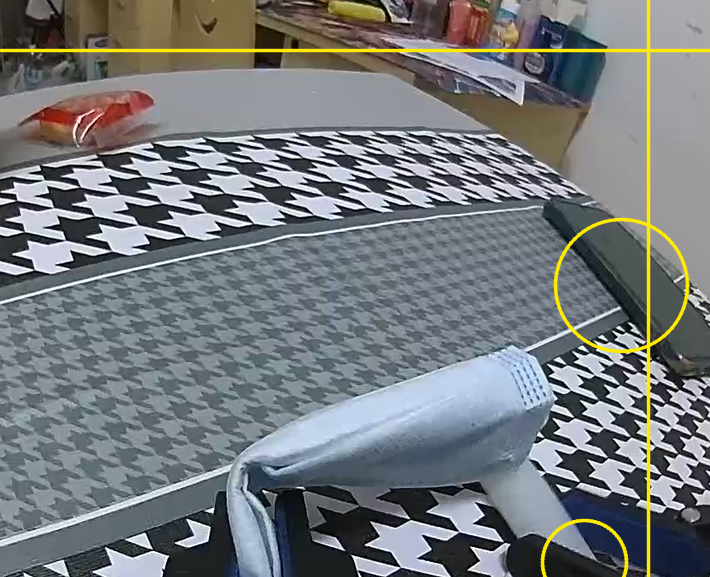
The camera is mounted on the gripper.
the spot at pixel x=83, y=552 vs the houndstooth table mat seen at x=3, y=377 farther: The houndstooth table mat seen at x=3, y=377
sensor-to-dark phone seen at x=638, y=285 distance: 29.6 centimetres
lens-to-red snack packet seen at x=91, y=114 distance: 27.9 centimetres
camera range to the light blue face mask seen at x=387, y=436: 10.5 centimetres
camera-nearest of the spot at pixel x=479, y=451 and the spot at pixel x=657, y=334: The spot at pixel x=479, y=451
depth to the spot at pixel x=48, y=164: 26.4 centimetres
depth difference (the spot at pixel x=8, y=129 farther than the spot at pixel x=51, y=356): 13.8 centimetres
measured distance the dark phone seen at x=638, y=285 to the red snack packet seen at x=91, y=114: 35.7 centimetres
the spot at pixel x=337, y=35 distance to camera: 78.0 centimetres
